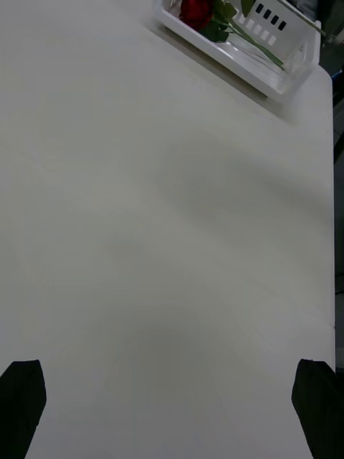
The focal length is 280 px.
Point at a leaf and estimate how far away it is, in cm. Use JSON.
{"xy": [211, 31], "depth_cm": 67.9}
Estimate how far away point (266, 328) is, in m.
0.387
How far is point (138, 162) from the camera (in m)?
0.428
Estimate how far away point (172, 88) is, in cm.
54.5
